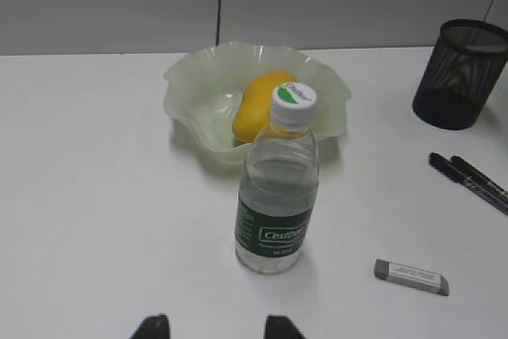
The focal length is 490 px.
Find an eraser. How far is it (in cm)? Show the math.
Location: (419, 278)
Opposite edges: (374, 267), (449, 286)
Apparent size = sqrt((449 - 374)^2 + (286 - 267)^2) = 77 px
Real size: about 6.4 cm
Distance from the camera = focal length * real size / apparent size = 490 * 6.4 / 77 = 40.7 cm
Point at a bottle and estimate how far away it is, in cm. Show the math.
Location: (280, 174)
Opposite edges: (243, 168), (318, 187)
Apparent size = sqrt((318 - 243)^2 + (187 - 168)^2) = 77 px
Real size: about 6.0 cm
Distance from the camera = focal length * real size / apparent size = 490 * 6.0 / 77 = 38.2 cm
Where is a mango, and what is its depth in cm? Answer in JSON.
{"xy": [251, 118], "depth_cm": 52.5}
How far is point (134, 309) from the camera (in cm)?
40.7
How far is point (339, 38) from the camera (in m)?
0.711
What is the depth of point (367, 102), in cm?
62.5
